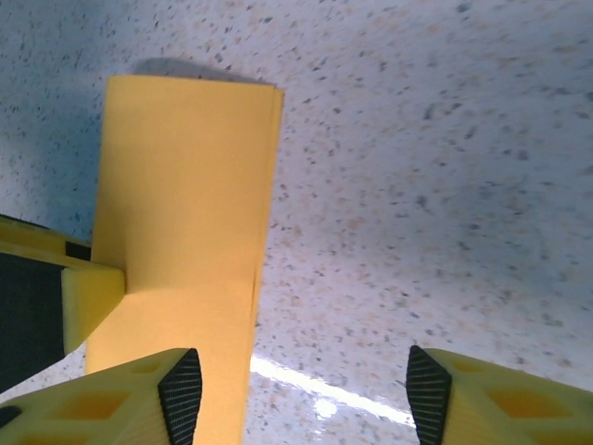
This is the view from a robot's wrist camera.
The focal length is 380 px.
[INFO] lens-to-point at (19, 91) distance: 241 mm.
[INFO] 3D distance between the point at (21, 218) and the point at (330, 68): 218 mm.
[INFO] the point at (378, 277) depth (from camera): 144 mm.
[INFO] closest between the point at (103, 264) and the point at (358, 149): The point at (358, 149).
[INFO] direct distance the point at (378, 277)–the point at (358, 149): 50 mm.
